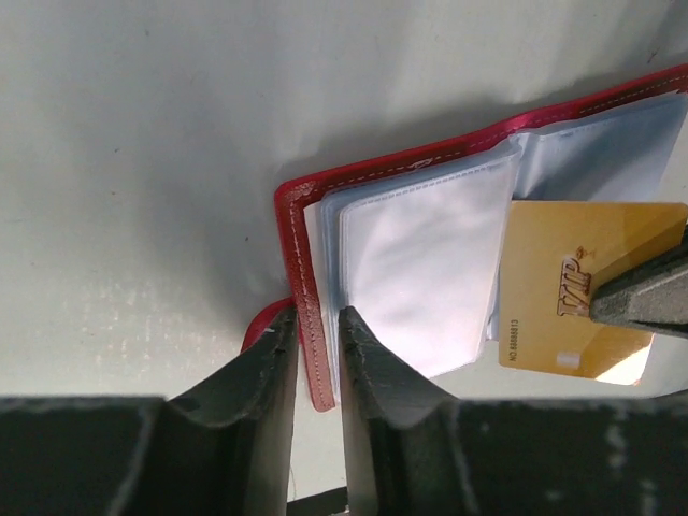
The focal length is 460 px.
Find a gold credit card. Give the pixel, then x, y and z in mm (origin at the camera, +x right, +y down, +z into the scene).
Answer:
[567,291], at (82, 13, 175)

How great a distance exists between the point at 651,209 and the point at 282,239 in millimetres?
115

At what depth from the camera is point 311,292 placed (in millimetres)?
146

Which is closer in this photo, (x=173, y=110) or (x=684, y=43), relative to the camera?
(x=173, y=110)

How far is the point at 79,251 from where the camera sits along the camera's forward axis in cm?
11.0

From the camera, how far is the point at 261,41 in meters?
0.102

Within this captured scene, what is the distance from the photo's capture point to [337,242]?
5.26 inches

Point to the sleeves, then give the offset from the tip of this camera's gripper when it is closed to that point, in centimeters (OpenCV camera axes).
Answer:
[423, 259], offset (3.4, -1.9, 0.1)

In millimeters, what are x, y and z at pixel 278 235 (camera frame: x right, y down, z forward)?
(-19, -6, 133)

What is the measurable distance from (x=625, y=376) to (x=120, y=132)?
198mm

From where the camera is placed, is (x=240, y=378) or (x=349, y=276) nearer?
(x=240, y=378)

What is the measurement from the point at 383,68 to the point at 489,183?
0.049 metres

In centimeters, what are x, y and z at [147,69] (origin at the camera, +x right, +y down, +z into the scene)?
(-4.2, -4.0, 9.5)

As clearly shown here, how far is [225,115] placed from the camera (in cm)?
10.8

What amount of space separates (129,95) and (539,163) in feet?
0.405

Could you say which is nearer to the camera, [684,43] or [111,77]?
[111,77]

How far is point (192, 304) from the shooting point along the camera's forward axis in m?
0.133

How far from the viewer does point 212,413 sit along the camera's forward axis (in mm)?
67

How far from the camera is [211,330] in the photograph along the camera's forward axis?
5.59 inches
